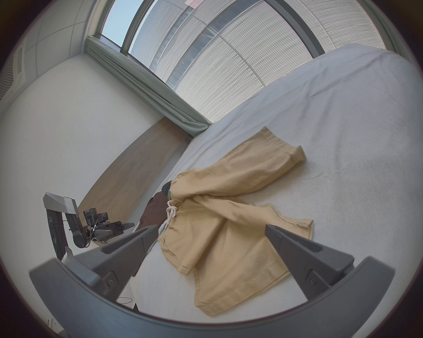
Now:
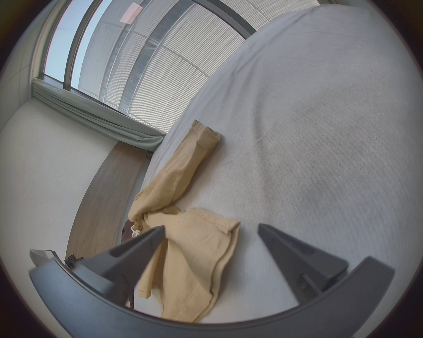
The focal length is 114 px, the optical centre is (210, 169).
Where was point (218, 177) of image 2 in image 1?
[299, 187]
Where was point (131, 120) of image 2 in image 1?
[182, 101]
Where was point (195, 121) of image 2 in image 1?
[265, 128]
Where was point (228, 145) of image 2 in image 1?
[309, 165]
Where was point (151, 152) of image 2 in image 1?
[191, 136]
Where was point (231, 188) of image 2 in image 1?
[311, 199]
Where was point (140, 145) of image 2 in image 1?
[183, 126]
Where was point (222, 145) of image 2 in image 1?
[304, 163]
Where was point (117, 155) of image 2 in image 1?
[160, 129]
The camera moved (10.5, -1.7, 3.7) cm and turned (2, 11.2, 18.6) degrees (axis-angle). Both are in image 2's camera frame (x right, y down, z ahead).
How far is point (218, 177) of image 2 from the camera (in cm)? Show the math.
In image 1: (299, 187)
Lens distortion: too large to triangulate
Depth ~ 14.4 cm
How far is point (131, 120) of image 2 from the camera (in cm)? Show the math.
In image 1: (182, 101)
Lens distortion: too large to triangulate
Depth ~ 97.6 cm
